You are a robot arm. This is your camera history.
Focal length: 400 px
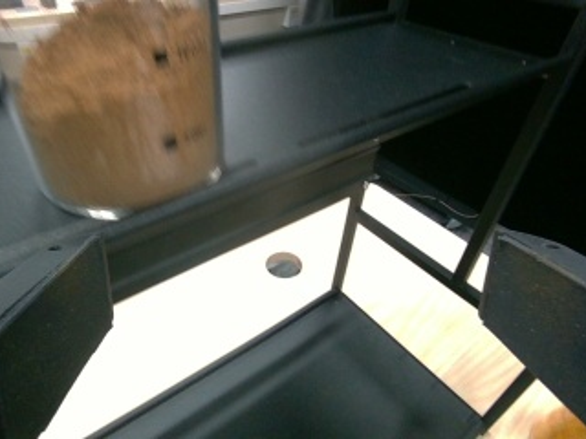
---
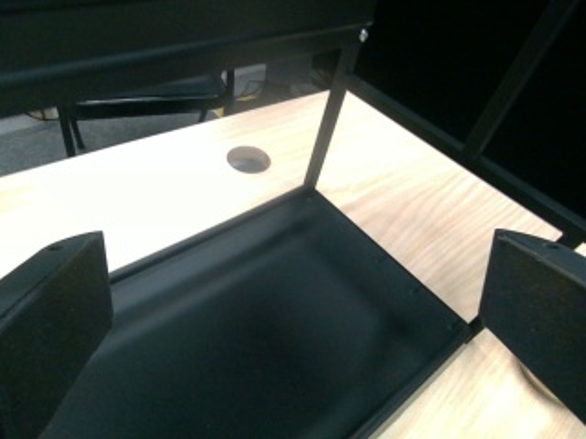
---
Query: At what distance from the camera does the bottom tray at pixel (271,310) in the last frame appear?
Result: 28.7 cm.
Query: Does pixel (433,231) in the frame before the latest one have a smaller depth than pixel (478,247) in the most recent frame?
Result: No.
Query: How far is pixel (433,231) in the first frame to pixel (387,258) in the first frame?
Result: 9.3 cm.
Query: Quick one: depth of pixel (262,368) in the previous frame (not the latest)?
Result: 37.0 cm.
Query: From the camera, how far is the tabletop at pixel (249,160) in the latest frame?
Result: 40.6 cm.
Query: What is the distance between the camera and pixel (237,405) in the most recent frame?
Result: 23.5 cm.
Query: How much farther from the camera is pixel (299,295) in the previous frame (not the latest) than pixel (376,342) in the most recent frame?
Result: 15.8 cm.
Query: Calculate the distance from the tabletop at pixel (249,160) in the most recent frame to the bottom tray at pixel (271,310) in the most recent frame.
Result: 17.6 cm.
